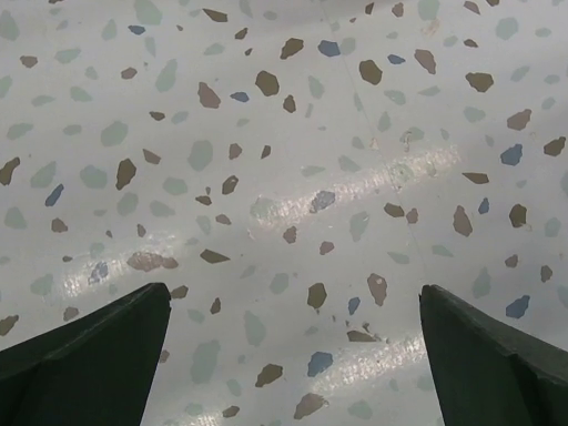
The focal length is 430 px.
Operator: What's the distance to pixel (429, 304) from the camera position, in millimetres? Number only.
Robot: 133
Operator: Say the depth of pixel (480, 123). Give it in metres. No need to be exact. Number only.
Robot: 0.29
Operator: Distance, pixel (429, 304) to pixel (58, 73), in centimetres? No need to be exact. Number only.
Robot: 28
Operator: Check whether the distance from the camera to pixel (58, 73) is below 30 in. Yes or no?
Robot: Yes
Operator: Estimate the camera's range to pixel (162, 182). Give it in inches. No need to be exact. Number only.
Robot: 11
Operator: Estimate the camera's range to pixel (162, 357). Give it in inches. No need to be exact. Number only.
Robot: 11
